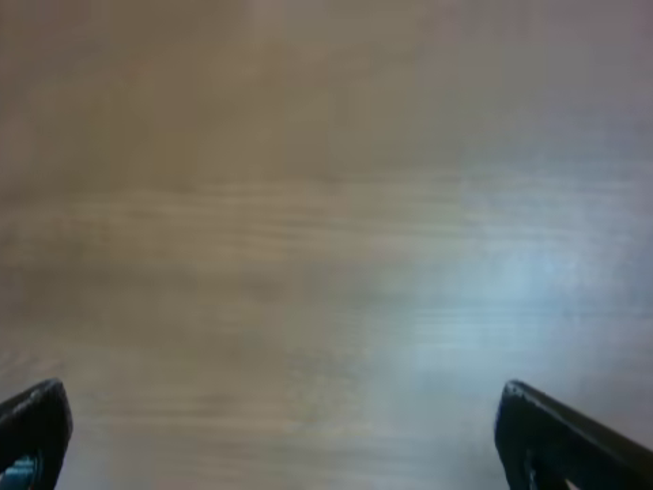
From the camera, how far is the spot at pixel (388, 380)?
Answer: 280 millimeters
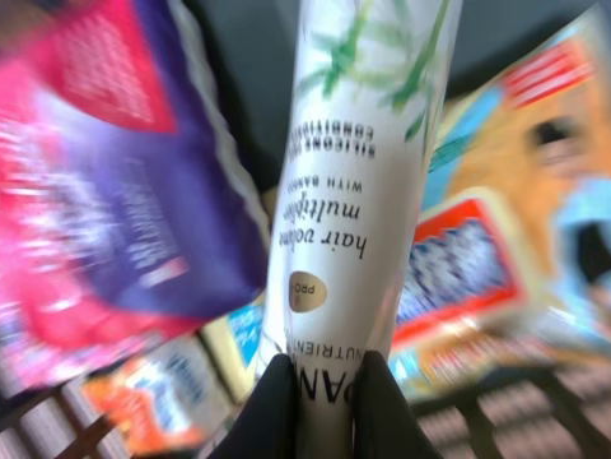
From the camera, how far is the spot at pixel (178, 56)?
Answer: 154 millimeters
